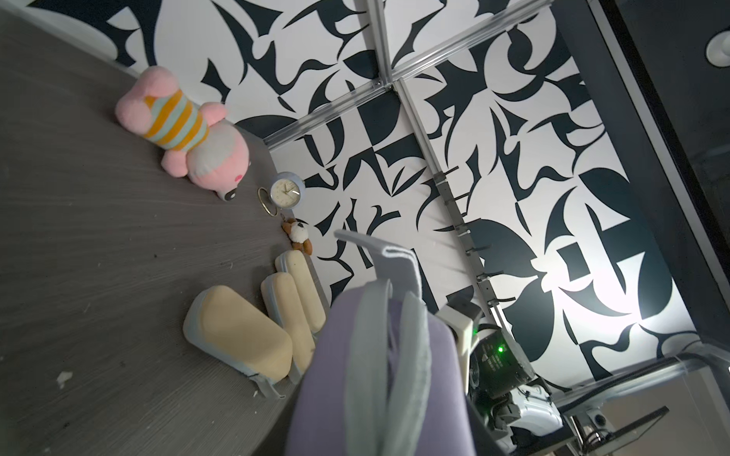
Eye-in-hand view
Query: Assess if the point at x=89, y=232 is at a larger distance from the camera than the point at x=259, y=383.
Result: no
Query: I'm trying to figure out if the point at x=648, y=246 or the point at x=194, y=137 is closer to the camera. Which?
Result: the point at x=194, y=137
Query: Camera-to-point at x=440, y=172 range?
Result: 0.763 metres
Query: please estimate depth for the point at x=515, y=266
Result: 0.750 metres
Query: So how far is the point at x=440, y=172 from the point at x=290, y=223?
Result: 0.457 metres
Query: How far away does the point at x=290, y=223 sit from the point where this was shot?
Result: 0.722 metres
